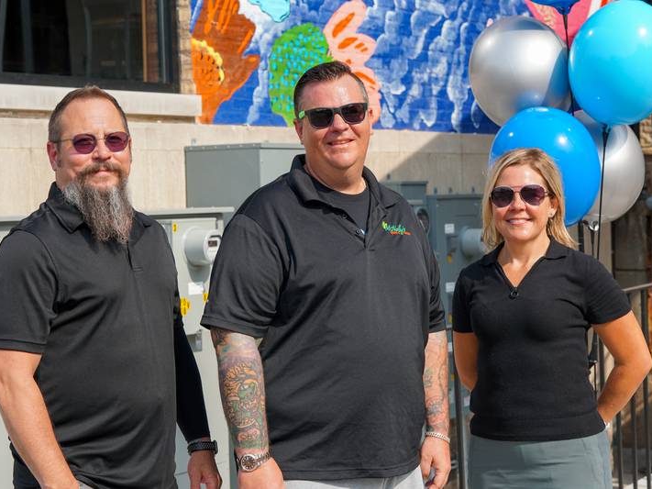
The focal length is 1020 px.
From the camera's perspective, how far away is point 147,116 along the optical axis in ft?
19.0

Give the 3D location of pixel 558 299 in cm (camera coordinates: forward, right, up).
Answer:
(315, 72, -17)

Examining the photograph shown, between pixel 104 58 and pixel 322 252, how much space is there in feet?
11.7

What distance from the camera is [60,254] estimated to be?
98.1 inches

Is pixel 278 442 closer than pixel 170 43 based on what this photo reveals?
Yes

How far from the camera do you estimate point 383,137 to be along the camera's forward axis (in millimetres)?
7511

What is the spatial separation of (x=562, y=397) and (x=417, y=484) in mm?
636

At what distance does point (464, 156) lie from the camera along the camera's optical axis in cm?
834

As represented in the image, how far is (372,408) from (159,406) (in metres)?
0.55

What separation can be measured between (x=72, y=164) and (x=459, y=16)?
617 centimetres

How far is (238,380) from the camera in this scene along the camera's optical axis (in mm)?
2520

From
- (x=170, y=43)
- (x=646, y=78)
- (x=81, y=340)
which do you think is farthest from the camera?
(x=170, y=43)

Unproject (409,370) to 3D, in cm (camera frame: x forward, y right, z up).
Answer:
(271, 22, -33)

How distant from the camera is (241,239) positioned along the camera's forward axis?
2.59 metres

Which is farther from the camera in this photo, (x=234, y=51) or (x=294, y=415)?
(x=234, y=51)

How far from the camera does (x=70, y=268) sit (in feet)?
8.18

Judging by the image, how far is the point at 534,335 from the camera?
3.14 meters

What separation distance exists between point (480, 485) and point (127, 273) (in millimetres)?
1385

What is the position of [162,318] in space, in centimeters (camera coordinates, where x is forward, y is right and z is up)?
(268, -43, -19)

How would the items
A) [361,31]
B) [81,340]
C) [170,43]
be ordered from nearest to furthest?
[81,340] → [170,43] → [361,31]

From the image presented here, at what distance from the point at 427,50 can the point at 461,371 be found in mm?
4927

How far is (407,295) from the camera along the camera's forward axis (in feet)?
8.96

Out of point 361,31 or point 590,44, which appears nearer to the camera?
point 590,44
